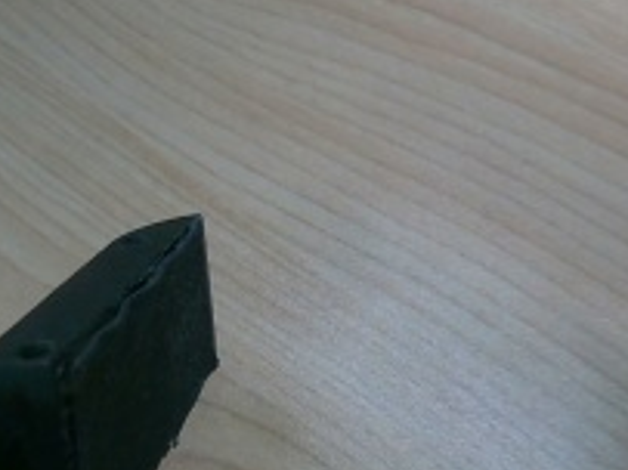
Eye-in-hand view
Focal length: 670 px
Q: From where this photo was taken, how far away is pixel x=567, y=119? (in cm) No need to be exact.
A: 15 centimeters.
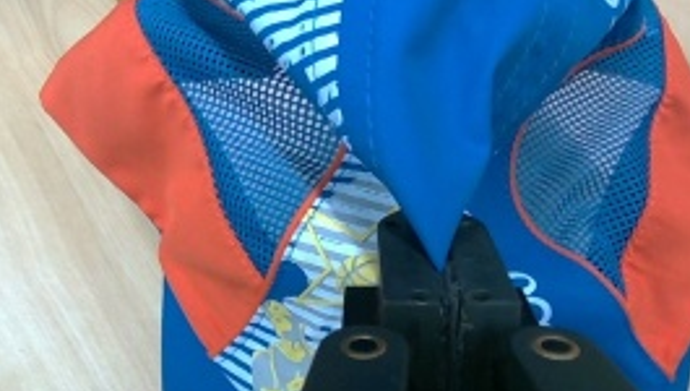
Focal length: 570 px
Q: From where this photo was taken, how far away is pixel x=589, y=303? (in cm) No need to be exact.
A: 13 centimeters.
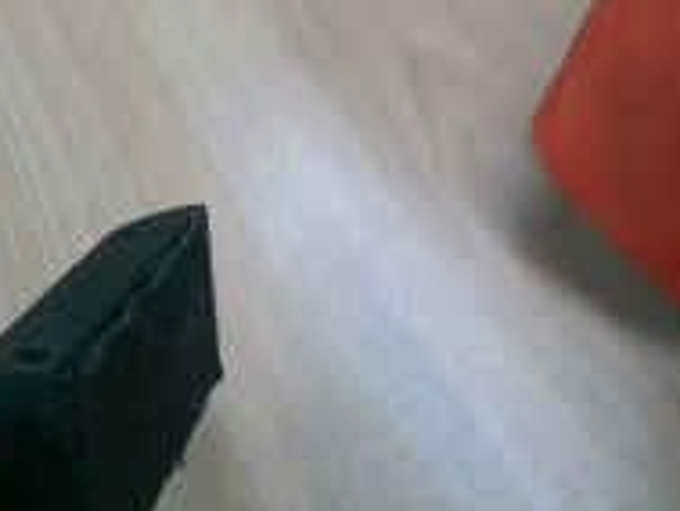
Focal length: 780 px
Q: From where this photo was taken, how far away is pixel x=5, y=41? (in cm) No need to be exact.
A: 16 centimeters.
